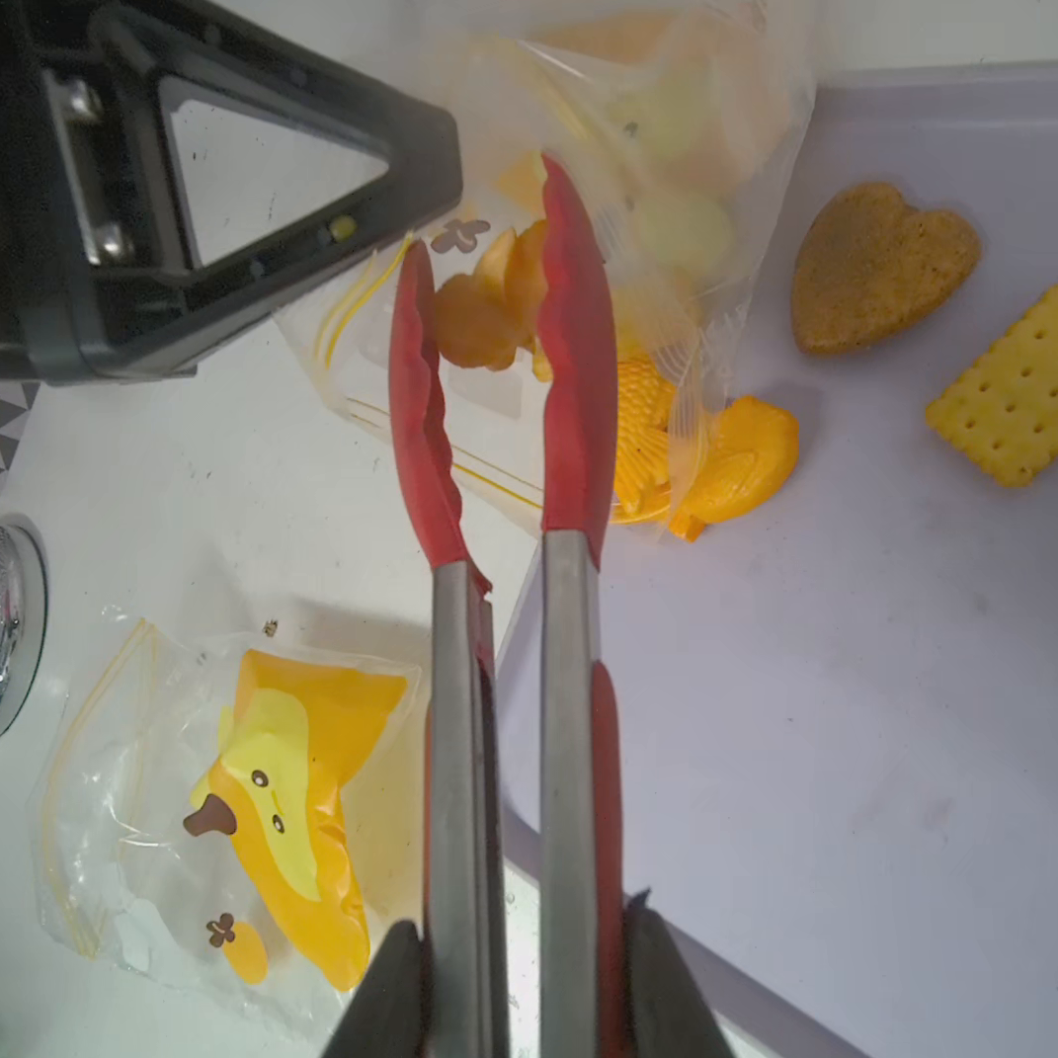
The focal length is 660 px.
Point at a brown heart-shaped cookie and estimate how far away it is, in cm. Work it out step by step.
Location: (882, 267)
Edges: (802, 243), (934, 309)
Size in the image = √((934 - 802)² + (309 - 243)²) = 148 px
Actual size ≈ 4.4 cm
Depth = focal length · actual size / size in the image = 660 · 4.4 / 148 = 19.6 cm
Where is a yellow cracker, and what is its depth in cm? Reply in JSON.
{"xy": [1042, 381], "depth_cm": 18.2}
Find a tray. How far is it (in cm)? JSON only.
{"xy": [1026, 779], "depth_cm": 17.5}
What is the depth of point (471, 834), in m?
0.078
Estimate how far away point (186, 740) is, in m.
0.319
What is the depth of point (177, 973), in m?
0.309
